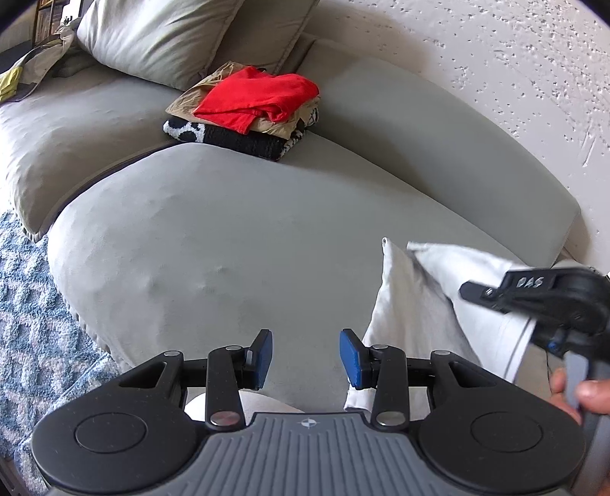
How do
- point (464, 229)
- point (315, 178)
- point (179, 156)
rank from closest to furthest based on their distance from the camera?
point (179, 156)
point (315, 178)
point (464, 229)

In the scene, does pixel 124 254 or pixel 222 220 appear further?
pixel 222 220

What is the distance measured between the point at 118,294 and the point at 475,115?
77.1cm

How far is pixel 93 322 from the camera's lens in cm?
20.2

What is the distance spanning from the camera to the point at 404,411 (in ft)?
0.201

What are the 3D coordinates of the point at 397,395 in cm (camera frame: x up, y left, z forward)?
(-3.4, -2.4, 6.9)

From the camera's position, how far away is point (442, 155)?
1.925ft

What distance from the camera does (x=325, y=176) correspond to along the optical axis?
488mm

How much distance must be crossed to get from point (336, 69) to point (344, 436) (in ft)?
2.542

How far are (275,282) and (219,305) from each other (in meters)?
0.069

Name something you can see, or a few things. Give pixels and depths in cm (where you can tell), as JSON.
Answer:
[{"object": "grey pillow", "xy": [171, 34]}, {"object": "textured white wall", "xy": [495, 76], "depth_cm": 50.4}, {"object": "blue patterned rug", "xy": [34, 305]}]

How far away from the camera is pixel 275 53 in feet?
1.877

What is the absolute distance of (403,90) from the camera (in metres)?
0.568

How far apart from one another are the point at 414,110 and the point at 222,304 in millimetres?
623

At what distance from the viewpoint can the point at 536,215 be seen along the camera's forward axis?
1.804 feet

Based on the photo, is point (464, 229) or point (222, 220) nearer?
point (222, 220)

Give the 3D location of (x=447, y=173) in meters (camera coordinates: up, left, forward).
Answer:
(0.230, -0.328, 0.596)

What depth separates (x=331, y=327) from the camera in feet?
0.919
